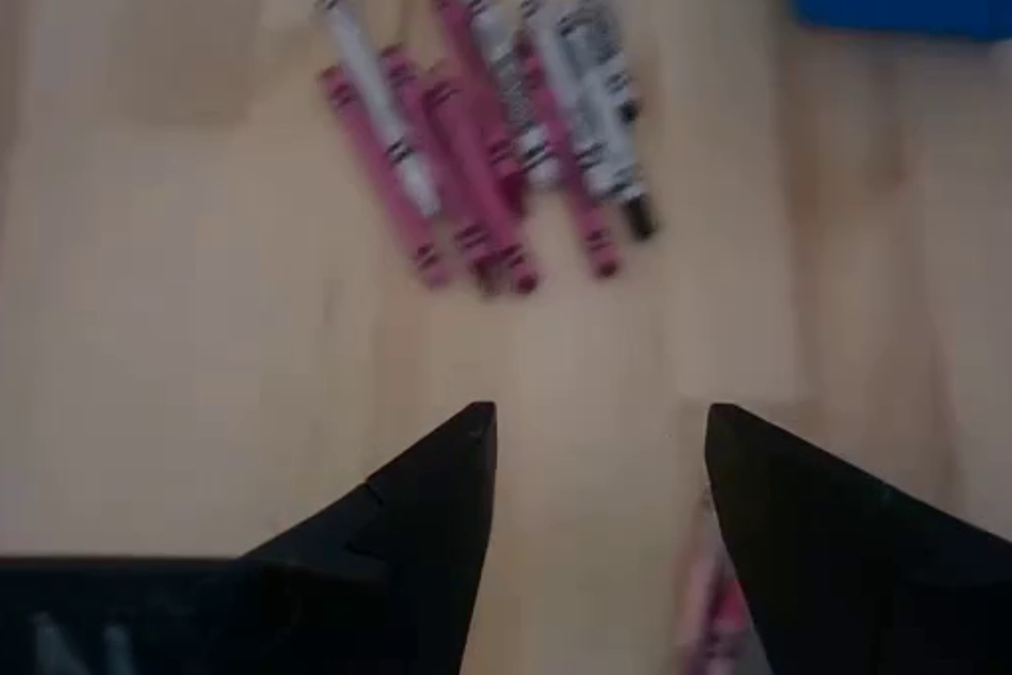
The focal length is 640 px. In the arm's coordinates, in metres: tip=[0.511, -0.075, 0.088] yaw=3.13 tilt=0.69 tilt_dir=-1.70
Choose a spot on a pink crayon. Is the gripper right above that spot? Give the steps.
Pink crayon: pixel (704, 606)
Spot straight below the gripper: (557, 482)
Gap right in the image ≈ 0.040 m
Gap up in the image ≈ -0.035 m
Image right, in the arm's axes = (cos(yaw), sin(yaw)) = (cos(3.13), sin(3.13)) = (-1.000, 0.012)
Image up, in the arm's axes = (-sin(yaw), cos(yaw)) = (-0.012, -1.000)
Move = gap right × image right + gap up × image up = 0.040 × (-1.000, 0.012) + (-0.035) × (-0.012, -1.000) = (-0.040, 0.035) m
Target = tip + move = (0.511, -0.075) + (-0.040, 0.035) = (0.471, -0.040) m
Distance to move = √((-0.040)² + 0.035²) = 0.053 m
Lined up (within 0.02 m)? 0.053 ≥ 0.02, so no
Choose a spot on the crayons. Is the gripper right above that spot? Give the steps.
Crayons: pixel (488, 129)
Spot straight below the gripper: (557, 482)
Gap right in the image ≈ -0.023 m
Gap up in the image ≈ 0.110 m
Image right, in the arm's axes = (cos(yaw), sin(yaw)) = (cos(3.13), sin(3.13)) = (-1.000, 0.012)
Image up, in the arm's axes = (-sin(yaw), cos(yaw)) = (-0.012, -1.000)
Move = gap right × image right + gap up × image up = -0.023 × (-1.000, 0.012) + 0.110 × (-0.012, -1.000) = (0.022, -0.110) m
Target = tip + move = (0.511, -0.075) + (0.022, -0.110) = (0.533, -0.185) m
Distance to move = √(0.022² + (-0.110)²) = 0.112 m
Lined up (within 0.02 m)? 0.112 ≥ 0.02, so no
